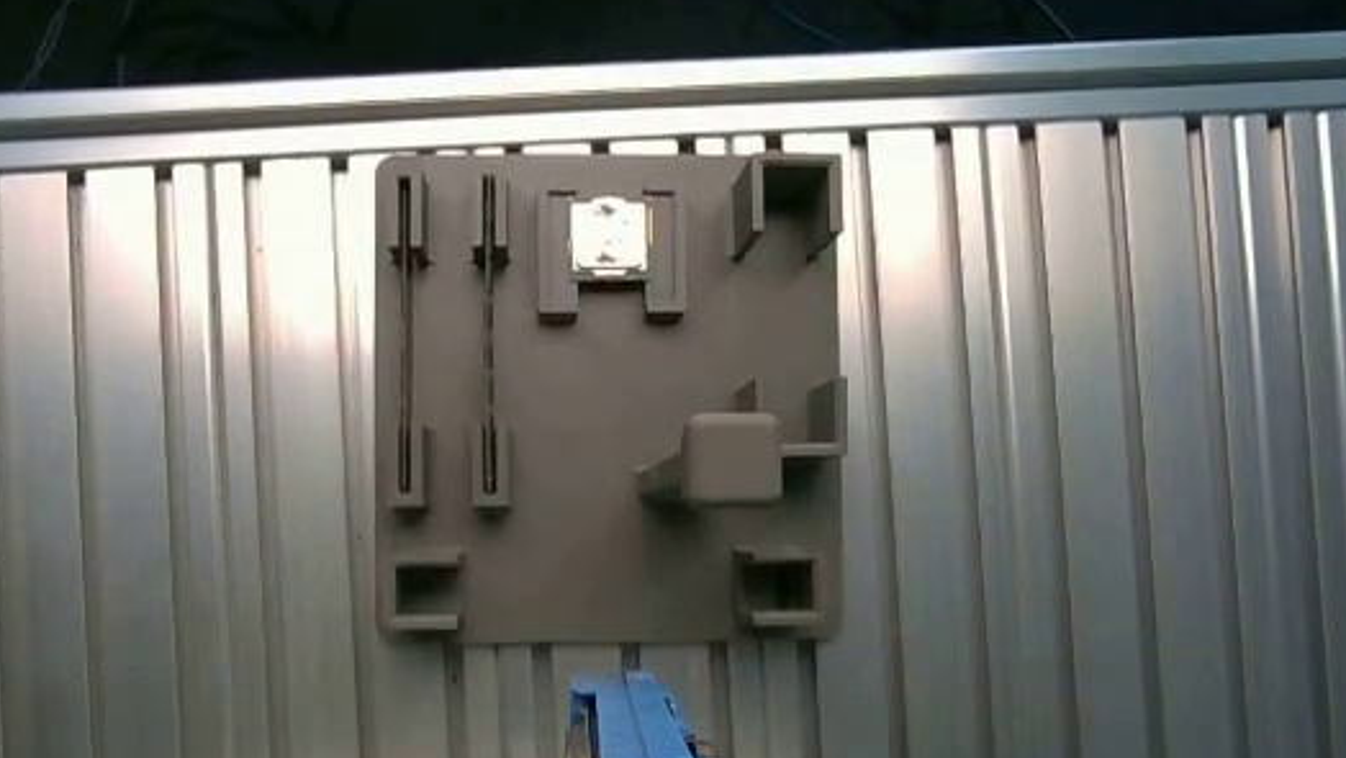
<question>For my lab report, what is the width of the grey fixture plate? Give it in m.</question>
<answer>0.200 metres</answer>
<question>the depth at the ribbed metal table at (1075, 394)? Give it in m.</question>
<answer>0.462 metres</answer>
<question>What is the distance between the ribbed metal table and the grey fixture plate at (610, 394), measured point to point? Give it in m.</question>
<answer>0.214 metres</answer>
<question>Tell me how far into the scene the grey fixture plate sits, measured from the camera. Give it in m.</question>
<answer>0.451 metres</answer>
